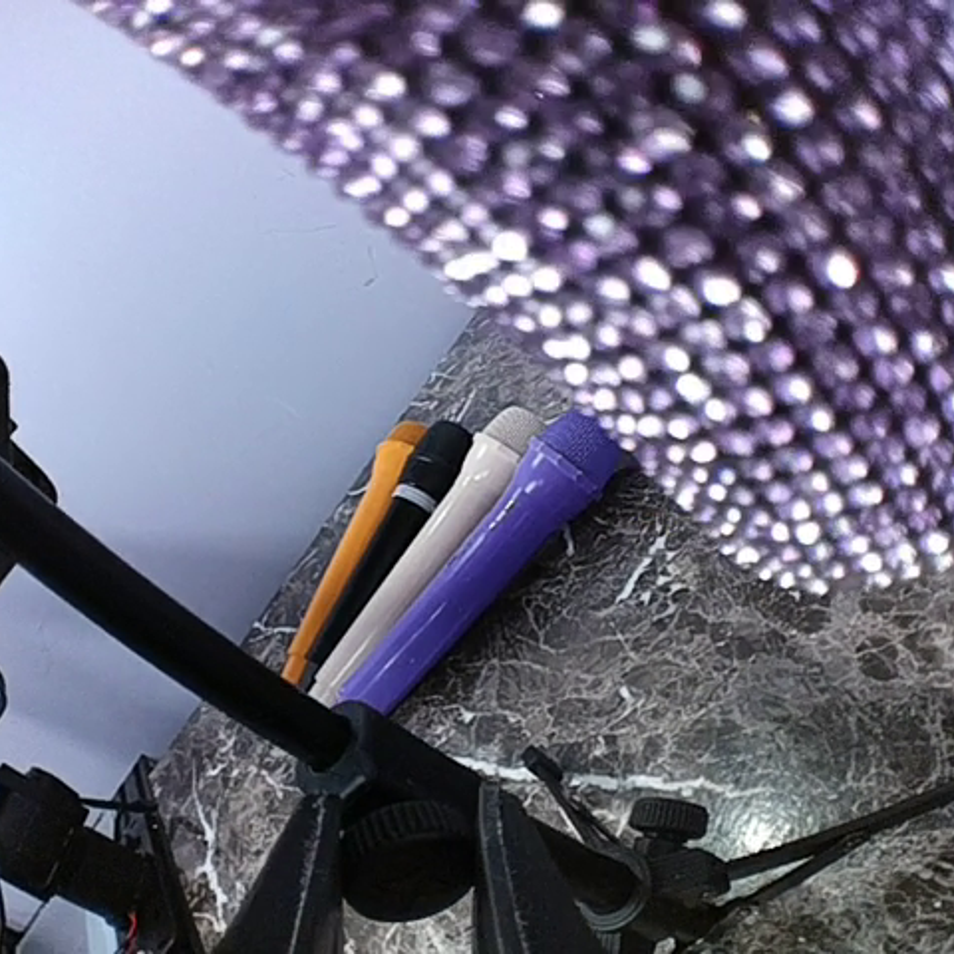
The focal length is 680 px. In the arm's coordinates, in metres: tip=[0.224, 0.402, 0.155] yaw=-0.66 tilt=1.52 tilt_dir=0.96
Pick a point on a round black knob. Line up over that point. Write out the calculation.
Round black knob: at (430, 869)
Going straight down, the gripper lands at: (407, 824)
Error right in the picture: about 0.014 m
Error up in the picture: about -0.016 m
Picture right, in the arm's axes = (cos(yaw), sin(yaw)) = (cos(-0.66), sin(-0.66)) = (0.790, -0.613)
Picture up, in the arm's axes = (-sin(yaw), cos(yaw)) = (0.613, 0.790)
Move = error right * picture right + error up * picture up = 0.014 * (0.790, -0.613) + (-0.016) * (0.613, 0.790) = (0.001, -0.021) m
Goal = tip + move = (0.224, 0.402) + (0.001, -0.021) = (0.225, 0.381) m
Distance to move = sqrt(0.001^2 + (-0.021)^2) = 0.021 m
Lined up before the move (within 0.02 m)? 0.021 >= 0.02, so no
